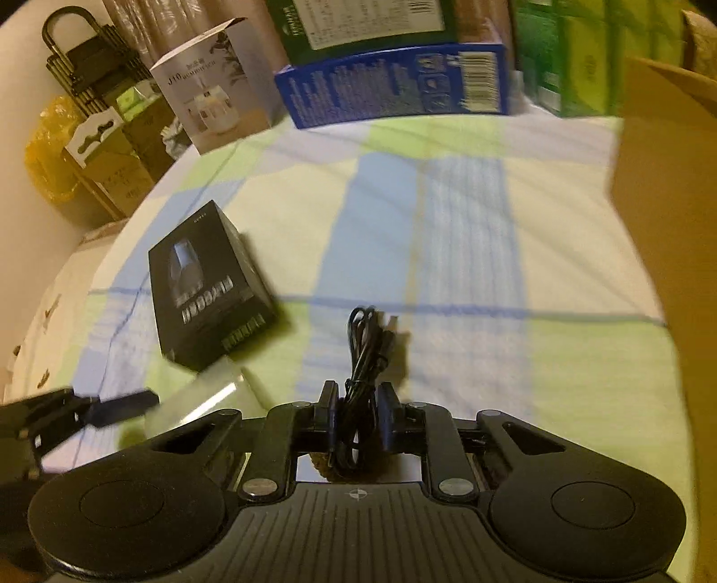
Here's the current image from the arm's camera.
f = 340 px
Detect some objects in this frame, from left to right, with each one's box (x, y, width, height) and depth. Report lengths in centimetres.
- black box: [149, 201, 126, 170], 20.6 cm
- cardboard box: [151, 18, 132, 135], 36.3 cm
- blue box: [275, 40, 234, 89], 28.5 cm

